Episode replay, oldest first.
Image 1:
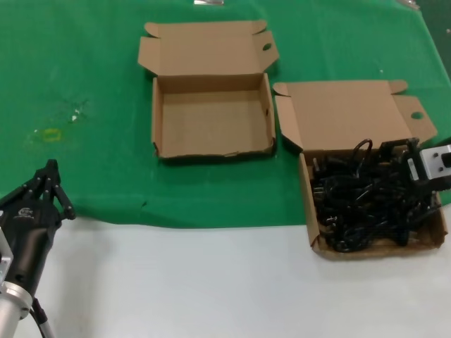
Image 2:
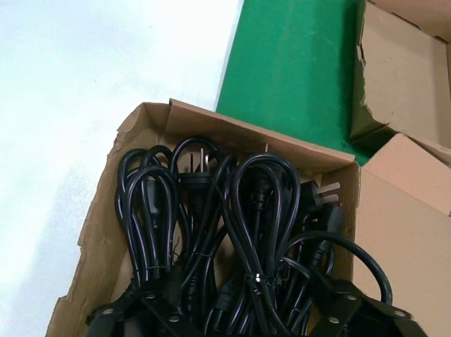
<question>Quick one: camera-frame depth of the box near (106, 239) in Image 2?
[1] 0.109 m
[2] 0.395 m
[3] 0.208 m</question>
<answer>3</answer>
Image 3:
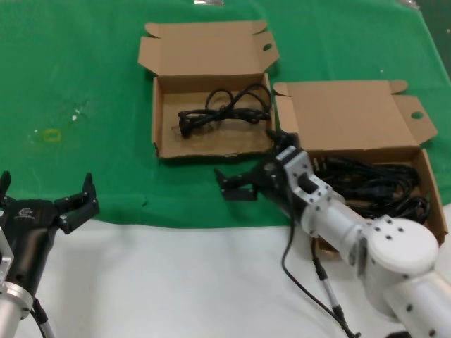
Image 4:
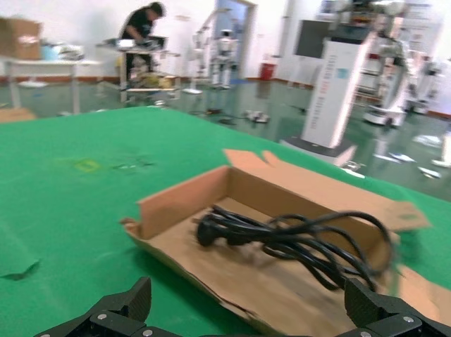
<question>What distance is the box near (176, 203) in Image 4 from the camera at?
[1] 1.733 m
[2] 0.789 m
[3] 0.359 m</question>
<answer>3</answer>
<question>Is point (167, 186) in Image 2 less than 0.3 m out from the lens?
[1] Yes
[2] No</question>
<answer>1</answer>
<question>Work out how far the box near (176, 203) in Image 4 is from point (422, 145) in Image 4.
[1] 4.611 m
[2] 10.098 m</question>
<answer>1</answer>
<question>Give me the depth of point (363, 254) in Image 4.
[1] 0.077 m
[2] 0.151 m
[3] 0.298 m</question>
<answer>3</answer>
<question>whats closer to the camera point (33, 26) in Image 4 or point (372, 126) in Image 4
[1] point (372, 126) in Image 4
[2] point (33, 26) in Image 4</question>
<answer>2</answer>
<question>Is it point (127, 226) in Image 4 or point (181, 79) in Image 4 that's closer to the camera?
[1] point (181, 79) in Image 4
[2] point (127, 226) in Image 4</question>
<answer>2</answer>
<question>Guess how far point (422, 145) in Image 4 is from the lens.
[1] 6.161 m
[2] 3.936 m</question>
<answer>2</answer>
